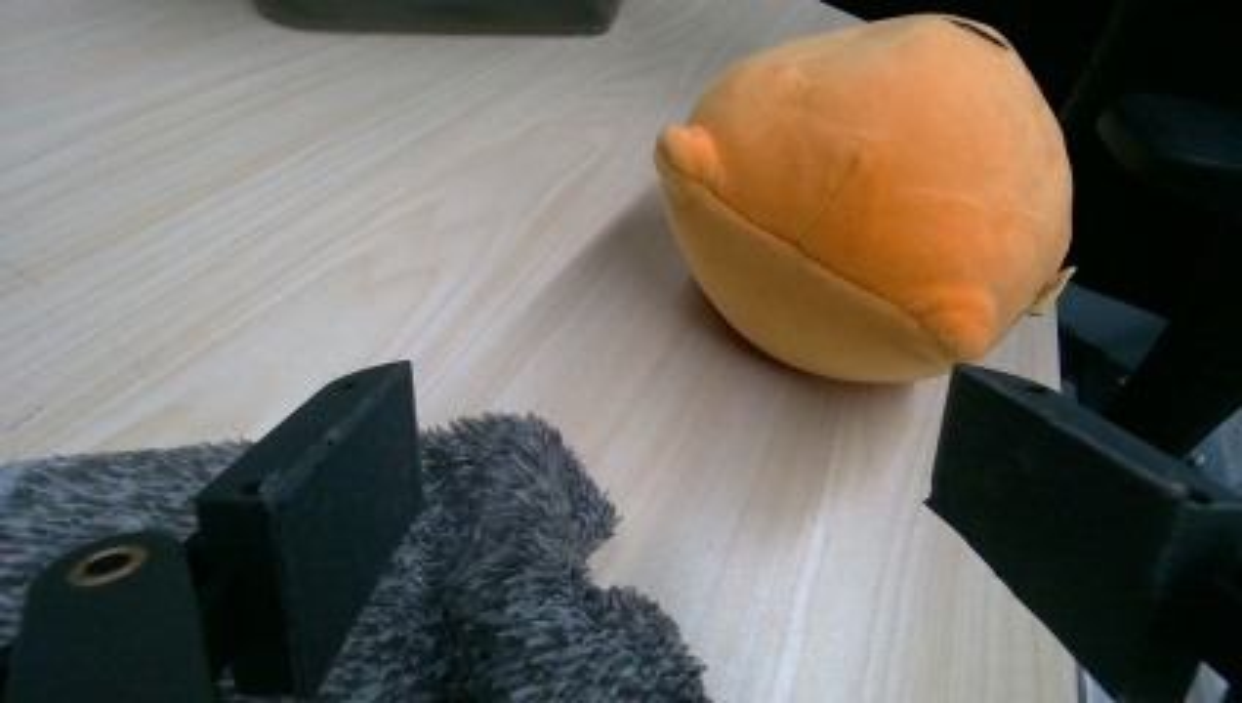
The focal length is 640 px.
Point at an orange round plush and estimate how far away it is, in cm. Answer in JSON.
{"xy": [865, 188], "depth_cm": 16.7}
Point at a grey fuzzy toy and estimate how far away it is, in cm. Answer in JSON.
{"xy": [499, 584], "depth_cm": 11.8}
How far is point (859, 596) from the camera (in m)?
0.183
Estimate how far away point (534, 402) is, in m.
0.200
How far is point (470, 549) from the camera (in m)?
0.128
